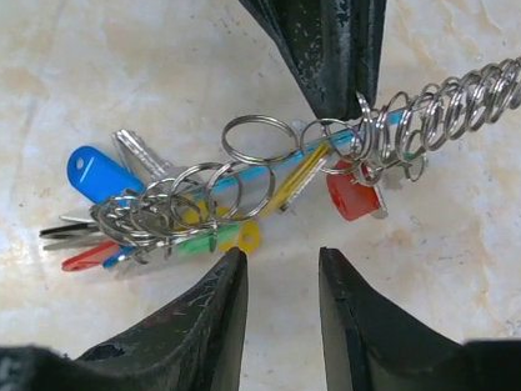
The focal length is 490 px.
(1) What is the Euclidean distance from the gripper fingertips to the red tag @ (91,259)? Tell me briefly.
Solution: 12.5 centimetres away.
